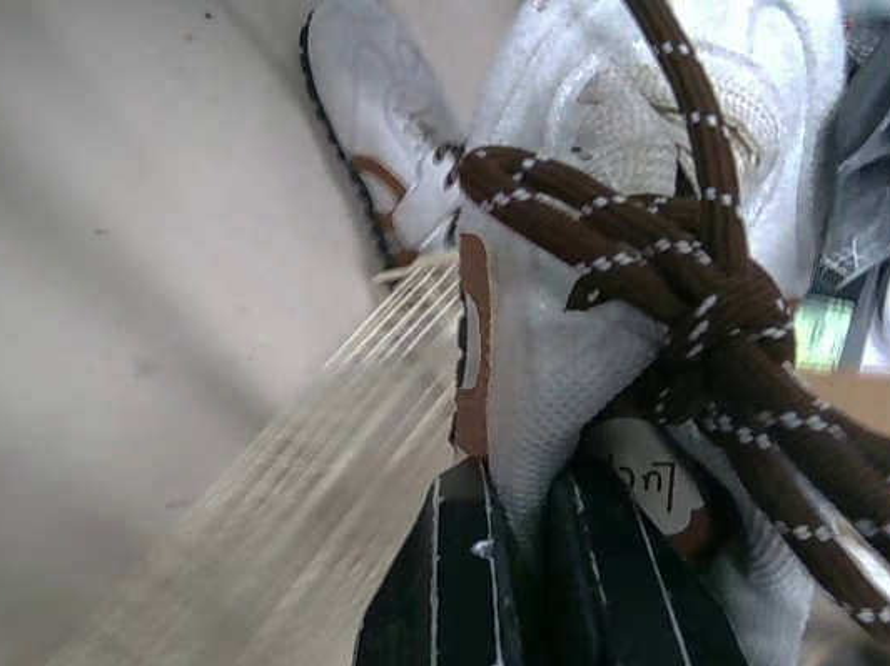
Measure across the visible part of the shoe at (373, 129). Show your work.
Physical span ≈ 6.6 cm
Opposite edges: (333, 147), (443, 98)
Span in the image = √((443 − 333)² + (147 − 98)²) = 120 px
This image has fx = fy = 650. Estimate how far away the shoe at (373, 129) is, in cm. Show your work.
Distance = focal length × physical span / span in the image = 650 × 6.6 / 120 = 35.8 cm
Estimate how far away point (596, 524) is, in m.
0.07
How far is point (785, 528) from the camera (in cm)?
6.8
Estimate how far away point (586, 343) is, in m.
0.07
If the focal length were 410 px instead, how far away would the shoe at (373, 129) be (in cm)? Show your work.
Distance = focal length × physical span / span in the image = 410 × 6.6 / 120 = 22.6 cm
